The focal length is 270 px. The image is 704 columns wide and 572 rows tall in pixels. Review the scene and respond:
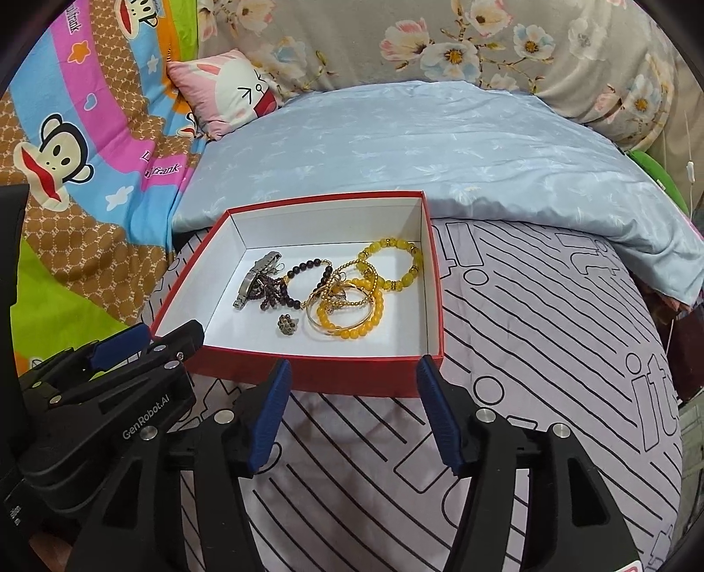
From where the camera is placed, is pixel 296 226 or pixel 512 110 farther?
pixel 512 110

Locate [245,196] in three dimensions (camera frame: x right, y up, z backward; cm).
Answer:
(-15.8, 14.8, -36.1)

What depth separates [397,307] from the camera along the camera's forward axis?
0.246m

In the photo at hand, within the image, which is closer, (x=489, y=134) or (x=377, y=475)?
(x=377, y=475)

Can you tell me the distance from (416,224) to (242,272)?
0.686 feet

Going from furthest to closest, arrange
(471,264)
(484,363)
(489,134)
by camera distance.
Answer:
(489,134), (471,264), (484,363)

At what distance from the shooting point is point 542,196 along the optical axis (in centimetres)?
28.9

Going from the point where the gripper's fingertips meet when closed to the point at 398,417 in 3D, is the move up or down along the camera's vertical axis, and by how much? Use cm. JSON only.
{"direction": "down", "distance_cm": 5.1}

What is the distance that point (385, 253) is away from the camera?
0.963ft

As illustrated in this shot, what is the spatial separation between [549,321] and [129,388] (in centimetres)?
30.1

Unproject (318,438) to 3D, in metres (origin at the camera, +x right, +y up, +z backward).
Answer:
(-0.026, -0.104, -0.180)

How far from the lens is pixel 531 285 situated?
9.33 inches

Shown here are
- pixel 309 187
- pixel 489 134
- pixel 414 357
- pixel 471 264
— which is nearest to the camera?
pixel 414 357

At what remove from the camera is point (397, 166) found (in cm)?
35.9

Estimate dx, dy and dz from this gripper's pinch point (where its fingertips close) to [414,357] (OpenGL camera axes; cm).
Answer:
(3.2, 0.3, -1.3)

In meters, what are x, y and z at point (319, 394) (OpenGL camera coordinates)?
(-0.026, -0.076, -0.202)

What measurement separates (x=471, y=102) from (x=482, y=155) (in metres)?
0.464

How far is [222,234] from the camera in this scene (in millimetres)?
287

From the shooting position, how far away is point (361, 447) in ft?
0.565

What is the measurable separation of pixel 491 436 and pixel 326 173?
38.4 cm

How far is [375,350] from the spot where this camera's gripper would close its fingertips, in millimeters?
94

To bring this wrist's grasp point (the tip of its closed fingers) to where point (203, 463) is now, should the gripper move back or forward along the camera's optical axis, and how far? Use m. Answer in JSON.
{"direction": "back", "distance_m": 0.076}

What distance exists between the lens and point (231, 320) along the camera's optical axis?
263mm

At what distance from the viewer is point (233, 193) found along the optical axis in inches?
14.75

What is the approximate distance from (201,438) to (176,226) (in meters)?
0.424

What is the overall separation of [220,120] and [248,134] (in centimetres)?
16.1

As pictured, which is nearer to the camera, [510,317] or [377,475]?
[377,475]
